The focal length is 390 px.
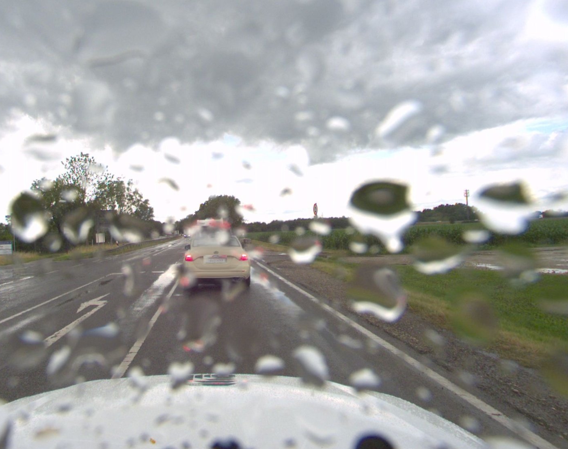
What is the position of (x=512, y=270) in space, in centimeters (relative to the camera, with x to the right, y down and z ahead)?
(871, 179, 1808)

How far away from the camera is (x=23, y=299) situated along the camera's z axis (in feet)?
28.3

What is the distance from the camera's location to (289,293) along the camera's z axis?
9.29 metres

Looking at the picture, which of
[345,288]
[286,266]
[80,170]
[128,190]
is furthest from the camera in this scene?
[128,190]

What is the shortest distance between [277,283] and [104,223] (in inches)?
1556

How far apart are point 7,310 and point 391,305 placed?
7886 millimetres

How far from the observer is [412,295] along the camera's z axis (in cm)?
960

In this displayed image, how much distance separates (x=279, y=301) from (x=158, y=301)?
2537 mm

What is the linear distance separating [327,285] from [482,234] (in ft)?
86.0

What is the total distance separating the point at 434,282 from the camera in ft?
48.4

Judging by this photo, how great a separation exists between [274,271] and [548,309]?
7.46 meters

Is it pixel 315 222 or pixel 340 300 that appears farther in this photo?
pixel 315 222

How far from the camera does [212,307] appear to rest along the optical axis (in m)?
9.66

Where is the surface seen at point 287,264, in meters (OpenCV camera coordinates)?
(-0.02, 1.78, 18.26)

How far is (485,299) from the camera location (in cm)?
1169

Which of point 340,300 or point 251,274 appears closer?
point 340,300

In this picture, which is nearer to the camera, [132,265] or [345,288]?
[345,288]

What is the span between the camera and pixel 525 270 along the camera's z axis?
17.6 m

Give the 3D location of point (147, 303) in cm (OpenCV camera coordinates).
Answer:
(-285, 163, 773)

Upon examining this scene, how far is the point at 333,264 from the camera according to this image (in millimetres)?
18148

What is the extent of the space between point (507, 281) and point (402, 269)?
4.23m

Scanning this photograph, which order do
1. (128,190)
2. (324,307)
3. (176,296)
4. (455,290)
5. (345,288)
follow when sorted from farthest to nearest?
(128,190)
(455,290)
(345,288)
(176,296)
(324,307)

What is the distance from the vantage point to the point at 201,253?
9779 millimetres
